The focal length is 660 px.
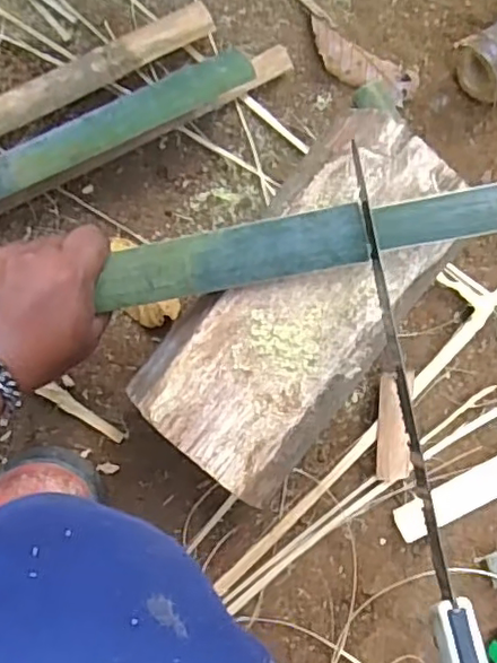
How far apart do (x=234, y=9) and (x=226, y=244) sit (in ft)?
0.92

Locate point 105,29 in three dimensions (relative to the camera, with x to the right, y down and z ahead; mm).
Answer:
(-123, -260, 583)

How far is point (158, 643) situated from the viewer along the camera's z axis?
0.17 meters

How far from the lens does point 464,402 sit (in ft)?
1.89

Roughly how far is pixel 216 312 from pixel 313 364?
7.4 cm

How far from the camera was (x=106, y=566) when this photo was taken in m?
0.19

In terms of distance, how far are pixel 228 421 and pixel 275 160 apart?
260mm

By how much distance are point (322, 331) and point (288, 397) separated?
0.05m

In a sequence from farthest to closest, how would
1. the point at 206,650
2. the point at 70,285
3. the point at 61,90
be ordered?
the point at 61,90, the point at 70,285, the point at 206,650

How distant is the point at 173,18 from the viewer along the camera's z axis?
570mm

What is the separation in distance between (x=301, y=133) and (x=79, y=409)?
0.999 ft

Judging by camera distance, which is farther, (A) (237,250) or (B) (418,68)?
(B) (418,68)

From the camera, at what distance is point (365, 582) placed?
0.57m

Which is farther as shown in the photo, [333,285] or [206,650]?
[333,285]

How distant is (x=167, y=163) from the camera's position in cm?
58.6

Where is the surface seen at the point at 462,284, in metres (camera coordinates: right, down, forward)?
(0.187, -0.041, 0.577)

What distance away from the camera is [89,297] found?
0.43 metres

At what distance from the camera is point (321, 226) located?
424 millimetres

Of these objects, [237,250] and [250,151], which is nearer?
[237,250]

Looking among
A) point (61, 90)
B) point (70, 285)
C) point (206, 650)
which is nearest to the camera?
point (206, 650)

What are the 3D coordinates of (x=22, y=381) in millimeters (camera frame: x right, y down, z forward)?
(-141, 31, 417)

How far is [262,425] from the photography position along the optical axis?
1.446 feet

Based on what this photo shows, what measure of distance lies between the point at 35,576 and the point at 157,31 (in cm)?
50.1
